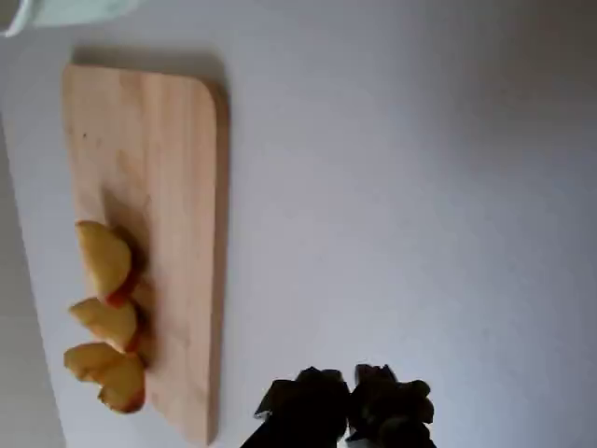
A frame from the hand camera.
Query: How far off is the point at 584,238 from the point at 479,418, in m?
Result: 0.077
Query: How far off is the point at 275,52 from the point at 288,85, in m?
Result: 0.014
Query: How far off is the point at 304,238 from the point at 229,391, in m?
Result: 0.128
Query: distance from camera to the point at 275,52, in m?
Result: 0.133
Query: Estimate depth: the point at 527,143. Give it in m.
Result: 0.096
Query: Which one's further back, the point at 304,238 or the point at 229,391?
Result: point at 229,391
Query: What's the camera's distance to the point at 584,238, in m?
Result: 0.094
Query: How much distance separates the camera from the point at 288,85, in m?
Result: 0.133
